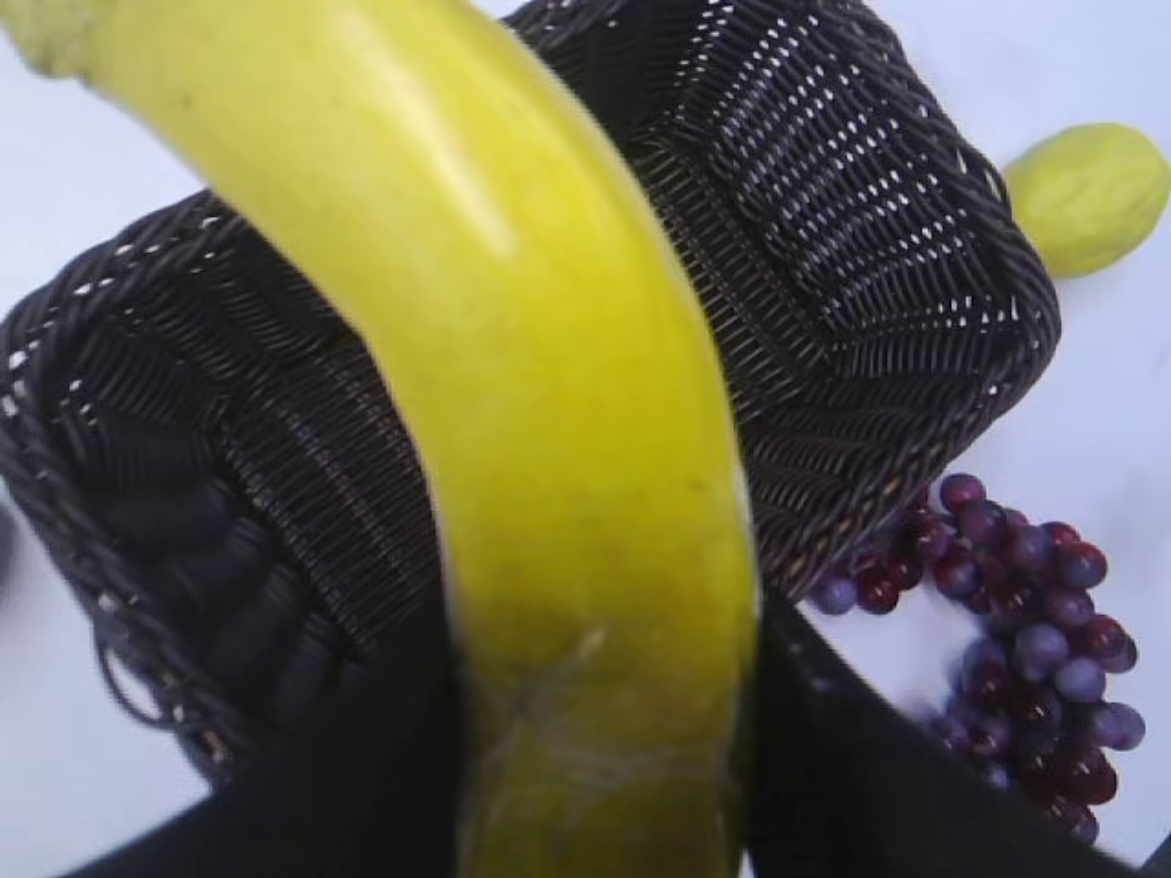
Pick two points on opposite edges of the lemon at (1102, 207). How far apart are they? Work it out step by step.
Actual size ~ 5.7 cm
Opposite edges: (1056, 134), (1131, 251)
Size in the image = sqrt((1131 - 1056)**2 + (251 - 134)**2) = 139 px
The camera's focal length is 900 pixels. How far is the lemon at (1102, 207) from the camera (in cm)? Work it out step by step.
Distance = focal length * actual size / size in the image = 900 * 5.7 / 139 = 36.9 cm
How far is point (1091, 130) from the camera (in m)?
0.375
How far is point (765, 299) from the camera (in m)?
0.383
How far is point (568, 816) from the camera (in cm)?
9.0
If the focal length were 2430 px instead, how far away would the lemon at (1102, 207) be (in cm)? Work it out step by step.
Distance = focal length * actual size / size in the image = 2430 * 5.7 / 139 = 99.6 cm
